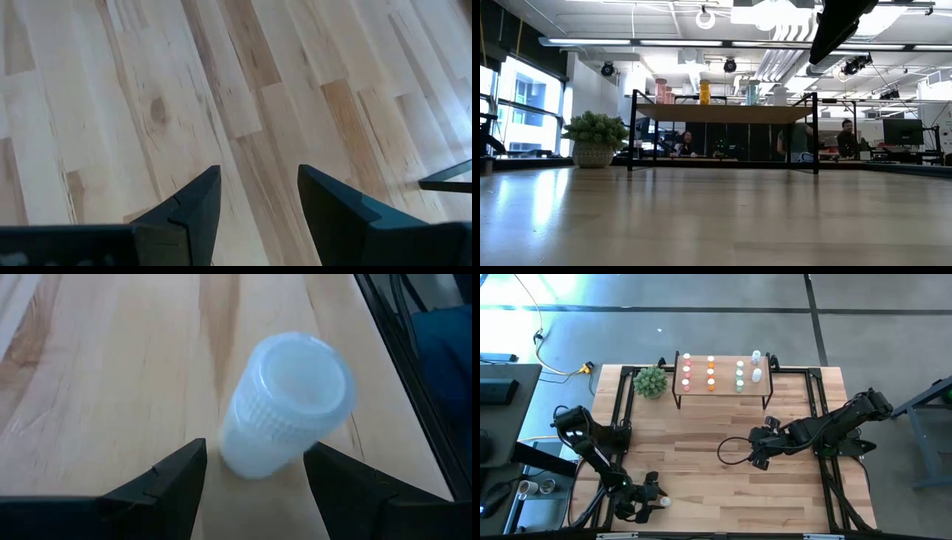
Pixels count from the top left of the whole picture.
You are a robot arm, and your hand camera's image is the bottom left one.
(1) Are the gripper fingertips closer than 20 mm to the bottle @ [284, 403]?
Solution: no
